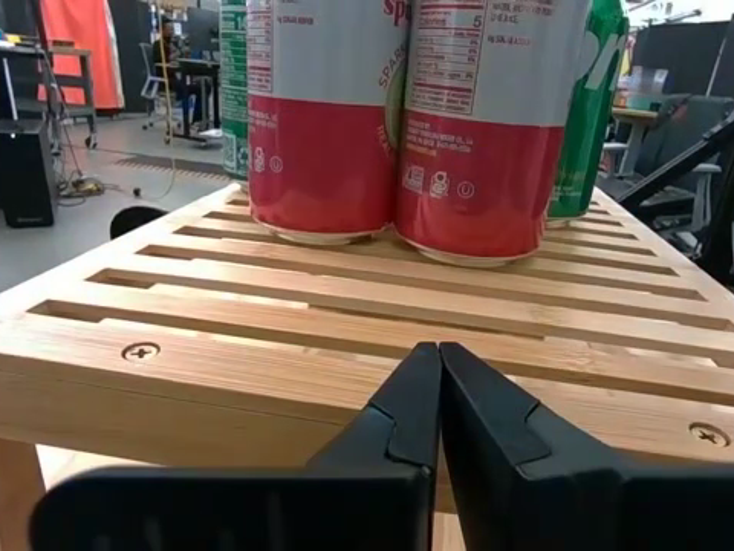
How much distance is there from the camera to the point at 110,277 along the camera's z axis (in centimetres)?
16.7

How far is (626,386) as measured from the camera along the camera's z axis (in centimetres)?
12.8

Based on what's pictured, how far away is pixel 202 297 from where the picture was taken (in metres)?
0.155

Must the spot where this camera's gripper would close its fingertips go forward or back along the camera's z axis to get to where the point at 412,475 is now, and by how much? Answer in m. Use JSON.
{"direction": "back", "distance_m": 0.073}

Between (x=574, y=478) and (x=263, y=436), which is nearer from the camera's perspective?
(x=574, y=478)

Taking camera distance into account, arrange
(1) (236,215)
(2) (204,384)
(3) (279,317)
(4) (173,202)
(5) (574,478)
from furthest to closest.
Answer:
(4) (173,202) → (1) (236,215) → (3) (279,317) → (2) (204,384) → (5) (574,478)

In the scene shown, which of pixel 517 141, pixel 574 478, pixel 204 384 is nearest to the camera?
pixel 574 478

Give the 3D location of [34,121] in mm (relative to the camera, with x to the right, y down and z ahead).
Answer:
(-2101, -973, 3239)

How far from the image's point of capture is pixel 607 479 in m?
0.037

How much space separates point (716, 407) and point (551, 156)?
0.359ft

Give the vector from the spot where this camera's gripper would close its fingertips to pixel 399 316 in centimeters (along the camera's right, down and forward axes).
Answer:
(-0.6, -0.7, 4.9)

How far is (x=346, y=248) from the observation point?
0.208 metres

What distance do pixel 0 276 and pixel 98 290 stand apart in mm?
2907

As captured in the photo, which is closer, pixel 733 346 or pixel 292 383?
pixel 292 383

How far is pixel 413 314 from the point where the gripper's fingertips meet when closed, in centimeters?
5.0

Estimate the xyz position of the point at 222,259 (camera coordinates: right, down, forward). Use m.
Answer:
(-0.054, -0.006, 0.189)

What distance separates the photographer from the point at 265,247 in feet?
0.659

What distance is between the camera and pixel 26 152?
3075mm

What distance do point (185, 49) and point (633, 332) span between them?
6.397m

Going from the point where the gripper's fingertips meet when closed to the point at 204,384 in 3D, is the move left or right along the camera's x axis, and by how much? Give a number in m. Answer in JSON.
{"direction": "left", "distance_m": 0.053}

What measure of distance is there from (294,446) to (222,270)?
0.082 meters

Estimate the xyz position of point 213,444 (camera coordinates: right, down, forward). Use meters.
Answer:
(-0.036, 0.040, 0.118)

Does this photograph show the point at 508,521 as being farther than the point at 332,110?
No

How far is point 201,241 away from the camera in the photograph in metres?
0.200

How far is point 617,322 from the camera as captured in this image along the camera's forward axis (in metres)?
0.160

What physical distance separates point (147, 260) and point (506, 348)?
0.125m

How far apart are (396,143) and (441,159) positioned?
0.084ft
